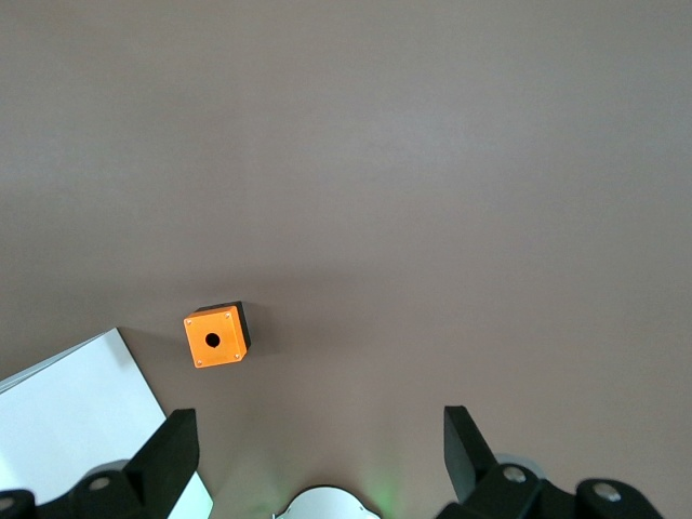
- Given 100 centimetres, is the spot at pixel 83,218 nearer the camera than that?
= Yes
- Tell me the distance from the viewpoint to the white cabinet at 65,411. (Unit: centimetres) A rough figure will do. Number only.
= 50
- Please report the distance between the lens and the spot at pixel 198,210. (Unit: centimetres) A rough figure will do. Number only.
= 65
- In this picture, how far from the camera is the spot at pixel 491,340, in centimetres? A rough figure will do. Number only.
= 67
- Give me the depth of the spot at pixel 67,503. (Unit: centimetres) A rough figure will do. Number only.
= 10
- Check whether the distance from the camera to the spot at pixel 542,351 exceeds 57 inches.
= No
